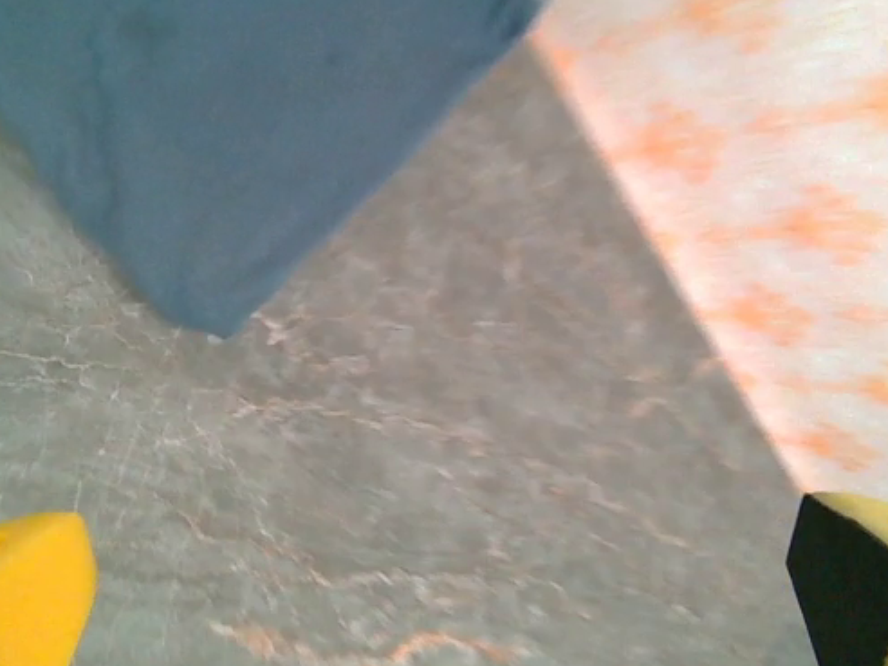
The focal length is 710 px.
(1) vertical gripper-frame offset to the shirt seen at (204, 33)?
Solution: Looks like 36 mm up.
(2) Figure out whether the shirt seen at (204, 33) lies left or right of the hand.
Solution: For the shirt seen at (204, 33), it's left.
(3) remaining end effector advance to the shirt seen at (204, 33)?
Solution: 210 mm forward.
